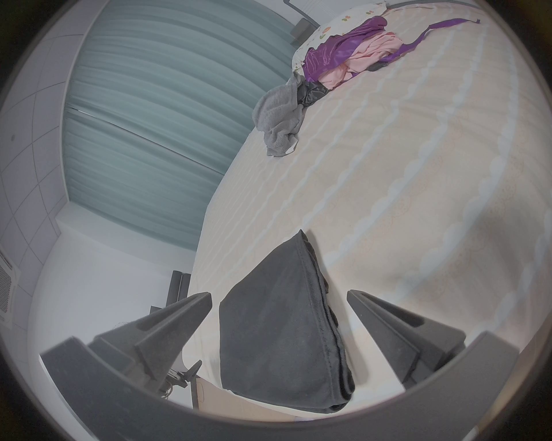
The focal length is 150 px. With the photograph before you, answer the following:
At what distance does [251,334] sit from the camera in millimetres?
215

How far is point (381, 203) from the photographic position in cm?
14.3

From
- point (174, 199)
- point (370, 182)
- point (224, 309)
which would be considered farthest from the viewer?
point (174, 199)

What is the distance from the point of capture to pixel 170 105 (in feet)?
3.324

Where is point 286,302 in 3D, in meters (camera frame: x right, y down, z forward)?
(0.015, 0.112, 0.189)

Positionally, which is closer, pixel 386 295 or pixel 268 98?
pixel 386 295

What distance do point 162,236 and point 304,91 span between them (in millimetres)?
2724

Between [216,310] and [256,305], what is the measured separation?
9.86 inches

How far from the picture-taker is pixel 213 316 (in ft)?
1.313

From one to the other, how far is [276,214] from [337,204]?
0.483 feet

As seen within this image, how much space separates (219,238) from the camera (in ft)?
2.034

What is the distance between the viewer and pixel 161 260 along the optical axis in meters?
2.005

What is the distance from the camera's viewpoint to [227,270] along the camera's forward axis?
0.425 m

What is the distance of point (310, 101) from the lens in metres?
0.366

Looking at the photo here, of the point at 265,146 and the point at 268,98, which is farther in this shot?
the point at 265,146

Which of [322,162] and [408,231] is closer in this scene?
[408,231]

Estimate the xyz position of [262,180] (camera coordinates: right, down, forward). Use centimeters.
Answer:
(-3.9, -12.2, 44.4)

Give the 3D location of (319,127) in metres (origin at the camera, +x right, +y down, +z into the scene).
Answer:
(0.100, -0.211, 0.295)

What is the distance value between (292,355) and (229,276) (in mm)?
302

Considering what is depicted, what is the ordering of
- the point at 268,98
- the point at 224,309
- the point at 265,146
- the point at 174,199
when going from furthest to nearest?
the point at 174,199 → the point at 265,146 → the point at 268,98 → the point at 224,309

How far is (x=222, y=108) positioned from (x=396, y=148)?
1.563m

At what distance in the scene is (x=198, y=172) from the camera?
156.9 cm

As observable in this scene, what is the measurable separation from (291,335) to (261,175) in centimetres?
43.5
